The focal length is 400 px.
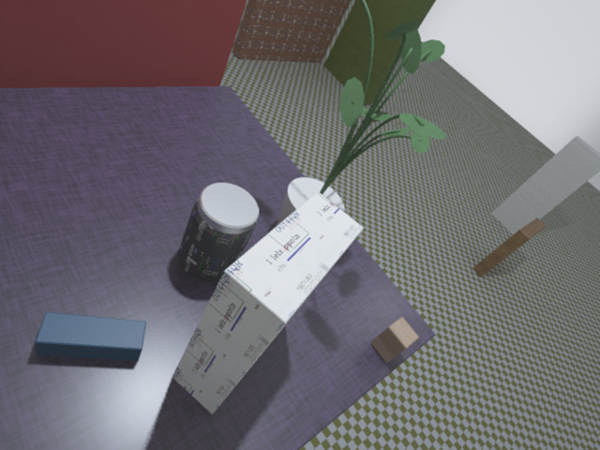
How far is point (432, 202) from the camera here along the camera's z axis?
8.029ft

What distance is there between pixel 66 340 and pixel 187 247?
166 mm

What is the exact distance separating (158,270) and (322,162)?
70.23 inches

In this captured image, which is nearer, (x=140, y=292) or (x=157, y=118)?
(x=140, y=292)

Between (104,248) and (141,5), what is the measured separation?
44.7 centimetres

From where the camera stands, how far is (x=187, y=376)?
423mm

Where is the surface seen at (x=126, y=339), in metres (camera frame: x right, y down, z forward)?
(-0.182, 0.120, 0.420)

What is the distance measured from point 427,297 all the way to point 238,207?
1569 millimetres

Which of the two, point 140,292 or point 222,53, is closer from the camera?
point 140,292

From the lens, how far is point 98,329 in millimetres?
415

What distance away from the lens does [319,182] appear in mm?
645

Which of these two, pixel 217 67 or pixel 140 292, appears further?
pixel 217 67

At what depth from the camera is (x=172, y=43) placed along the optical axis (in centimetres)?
78.1

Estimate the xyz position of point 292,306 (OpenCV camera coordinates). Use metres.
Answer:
(-0.005, 0.062, 0.308)

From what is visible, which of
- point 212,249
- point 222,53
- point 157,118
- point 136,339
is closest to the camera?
point 136,339

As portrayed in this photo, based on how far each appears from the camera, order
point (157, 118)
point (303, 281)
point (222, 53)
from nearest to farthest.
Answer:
point (303, 281) → point (157, 118) → point (222, 53)

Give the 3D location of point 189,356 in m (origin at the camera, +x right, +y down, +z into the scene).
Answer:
(-0.110, 0.131, 0.399)

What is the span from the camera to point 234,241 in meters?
0.48

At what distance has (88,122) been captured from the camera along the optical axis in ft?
2.11

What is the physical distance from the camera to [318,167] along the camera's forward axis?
218.3 centimetres

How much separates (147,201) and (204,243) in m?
0.16

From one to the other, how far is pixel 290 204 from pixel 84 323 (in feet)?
0.99

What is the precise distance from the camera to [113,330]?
0.42m
